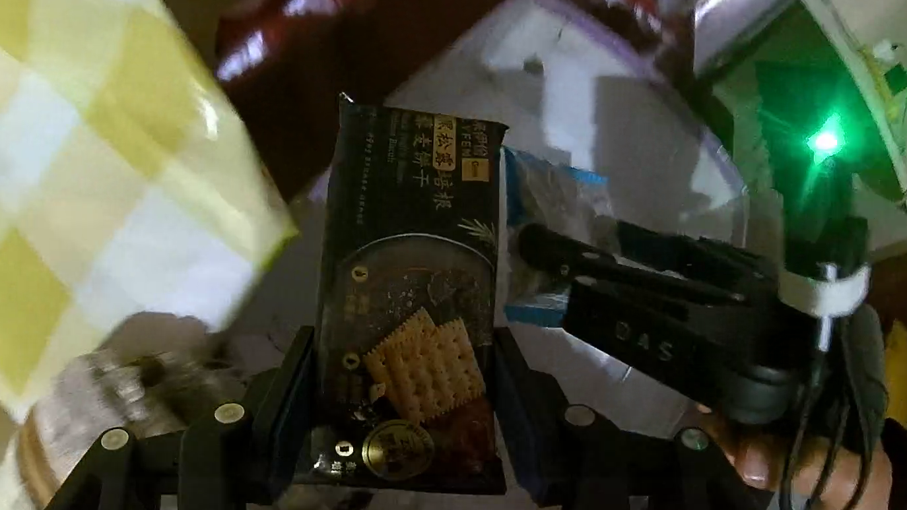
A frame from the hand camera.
* **depth of the black cracker packet:** 13 centimeters.
